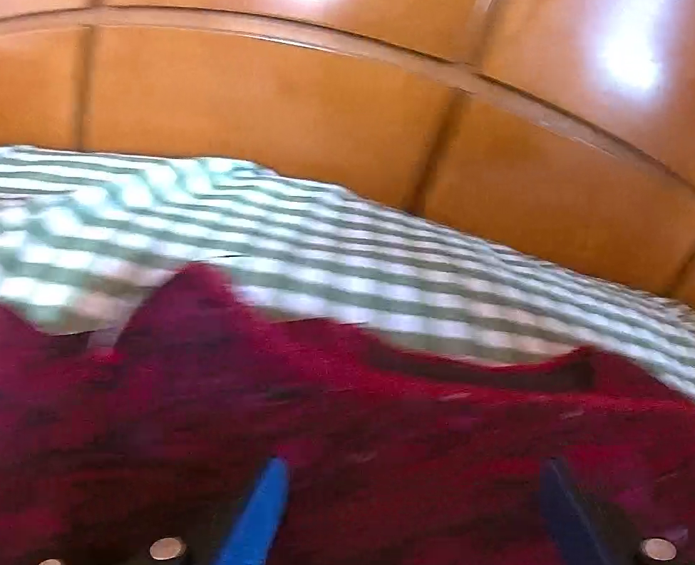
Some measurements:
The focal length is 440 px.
Estimate the camera's range to the spot @ (343, 53). Answer: Roughly 37.3cm from the viewpoint.
How much more depth does point (552, 120) have than point (482, 297)? Answer: Approximately 10.2cm.
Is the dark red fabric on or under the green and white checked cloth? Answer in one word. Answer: On
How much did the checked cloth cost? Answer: I can't tell the cloth's price from the photo.
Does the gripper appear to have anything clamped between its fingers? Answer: No, its fingers look spread apart with nothing clamped between them.
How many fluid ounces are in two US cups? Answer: 16 fluid ounces
